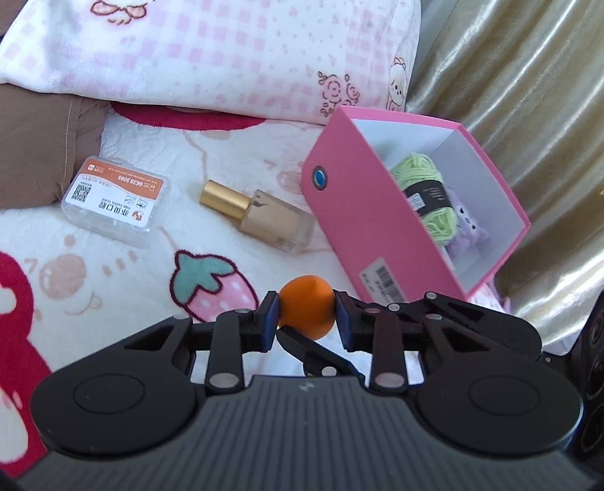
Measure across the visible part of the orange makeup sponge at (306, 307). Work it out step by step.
True size ≈ 3.4 cm
Edges: (306, 275), (306, 336)
Apparent size = 336 − 275 = 61 px
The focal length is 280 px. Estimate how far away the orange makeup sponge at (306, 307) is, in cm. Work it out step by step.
Distance from the camera = focal length × true size ÷ apparent size = 280 × 3.4 ÷ 61 = 15.6 cm
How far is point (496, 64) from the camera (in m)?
0.49
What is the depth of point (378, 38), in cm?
37.6
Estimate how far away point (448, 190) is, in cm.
41.0
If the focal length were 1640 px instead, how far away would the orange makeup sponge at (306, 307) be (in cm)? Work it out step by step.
Distance from the camera = focal length × true size ÷ apparent size = 1640 × 3.4 ÷ 61 = 91.4 cm
